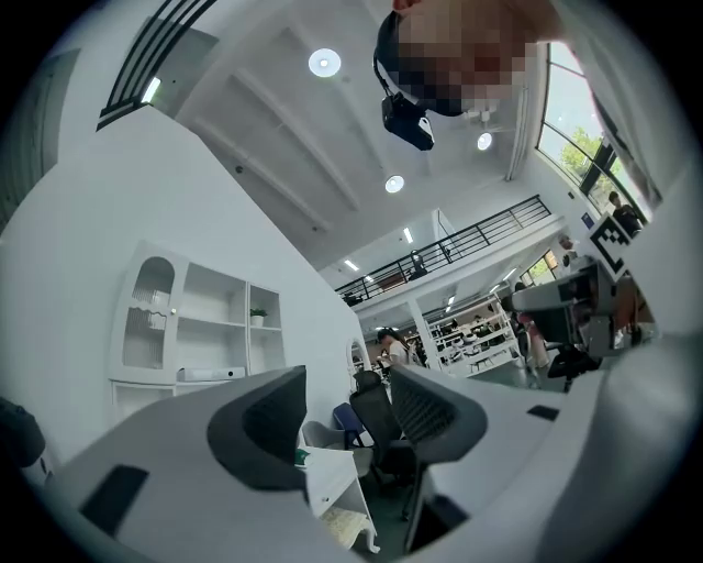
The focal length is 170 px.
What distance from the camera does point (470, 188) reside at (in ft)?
15.720

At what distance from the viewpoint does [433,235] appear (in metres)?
6.040

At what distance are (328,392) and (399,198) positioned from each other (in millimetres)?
5915

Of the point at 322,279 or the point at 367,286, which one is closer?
the point at 322,279

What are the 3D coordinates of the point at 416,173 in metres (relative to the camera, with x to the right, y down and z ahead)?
(2.195, -3.618, 4.669)

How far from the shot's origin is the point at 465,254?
14.329ft

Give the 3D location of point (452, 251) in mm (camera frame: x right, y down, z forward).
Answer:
(3163, -985, 4640)

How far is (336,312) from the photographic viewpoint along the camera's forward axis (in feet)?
8.623

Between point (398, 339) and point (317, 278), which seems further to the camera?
point (317, 278)

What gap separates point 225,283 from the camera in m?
1.031

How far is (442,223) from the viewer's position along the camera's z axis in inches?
219.27

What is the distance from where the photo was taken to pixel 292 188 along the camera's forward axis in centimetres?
466.9

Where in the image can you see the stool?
(349, 530)

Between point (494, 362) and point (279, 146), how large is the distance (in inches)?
343.94

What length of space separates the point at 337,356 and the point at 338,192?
4.989m

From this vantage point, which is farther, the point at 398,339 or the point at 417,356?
the point at 398,339

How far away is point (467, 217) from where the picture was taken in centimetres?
479.3

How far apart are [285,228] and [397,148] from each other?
4.582 metres
